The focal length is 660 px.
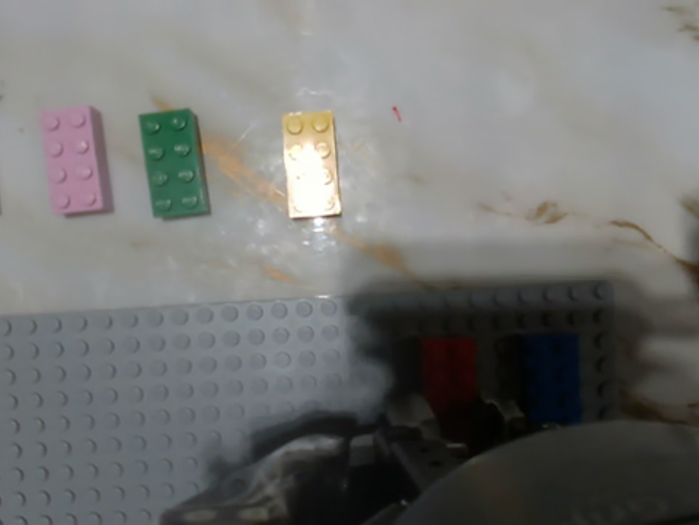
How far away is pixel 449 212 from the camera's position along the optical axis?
0.706 feet

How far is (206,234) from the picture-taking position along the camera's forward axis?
0.700ft

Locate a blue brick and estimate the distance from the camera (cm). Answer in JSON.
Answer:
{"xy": [554, 375], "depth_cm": 20.6}

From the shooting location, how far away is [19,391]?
0.210 meters

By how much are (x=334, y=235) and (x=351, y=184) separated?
0.017 m

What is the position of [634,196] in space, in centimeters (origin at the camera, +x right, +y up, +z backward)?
(9.2, 2.1, -21.6)

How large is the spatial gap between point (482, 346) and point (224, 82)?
0.390 ft

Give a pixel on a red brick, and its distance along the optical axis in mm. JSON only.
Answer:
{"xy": [452, 369], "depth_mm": 209}

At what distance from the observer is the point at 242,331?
212mm

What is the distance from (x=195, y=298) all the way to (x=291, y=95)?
0.073 meters

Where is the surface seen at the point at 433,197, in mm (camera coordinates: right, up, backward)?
(27, 21, -215)

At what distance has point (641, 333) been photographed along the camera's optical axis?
0.218 metres

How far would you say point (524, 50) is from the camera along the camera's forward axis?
21.4 cm

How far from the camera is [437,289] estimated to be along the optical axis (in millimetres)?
216

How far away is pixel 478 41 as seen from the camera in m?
0.214

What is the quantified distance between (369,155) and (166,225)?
2.73 inches
